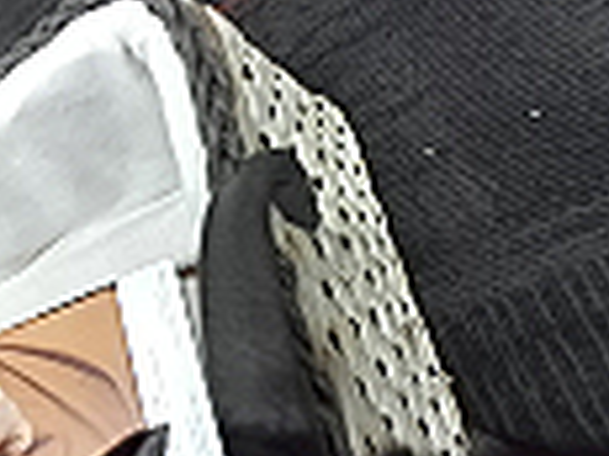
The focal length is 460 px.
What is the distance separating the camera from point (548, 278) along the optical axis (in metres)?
0.25

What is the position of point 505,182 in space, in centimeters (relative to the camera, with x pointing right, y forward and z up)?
(10.4, 25.6, 2.4)

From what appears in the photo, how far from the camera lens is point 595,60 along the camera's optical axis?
245mm

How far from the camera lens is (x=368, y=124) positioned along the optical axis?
0.925 feet

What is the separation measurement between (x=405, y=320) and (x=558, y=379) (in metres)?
0.09

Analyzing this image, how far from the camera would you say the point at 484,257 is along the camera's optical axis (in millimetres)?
258

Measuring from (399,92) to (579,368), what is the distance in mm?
169

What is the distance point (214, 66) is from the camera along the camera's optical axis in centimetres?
13.9

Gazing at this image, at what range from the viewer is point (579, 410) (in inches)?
9.46

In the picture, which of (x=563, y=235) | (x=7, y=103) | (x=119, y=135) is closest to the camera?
(x=7, y=103)

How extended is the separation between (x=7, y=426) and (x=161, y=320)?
0.407ft

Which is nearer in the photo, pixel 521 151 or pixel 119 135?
pixel 119 135

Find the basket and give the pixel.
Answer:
(373,304)

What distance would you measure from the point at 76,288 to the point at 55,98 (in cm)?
20.9

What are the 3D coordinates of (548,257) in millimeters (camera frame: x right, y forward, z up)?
(121, 248, -15)

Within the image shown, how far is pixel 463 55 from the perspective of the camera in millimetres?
266

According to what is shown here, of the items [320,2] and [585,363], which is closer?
[585,363]

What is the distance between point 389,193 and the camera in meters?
0.28
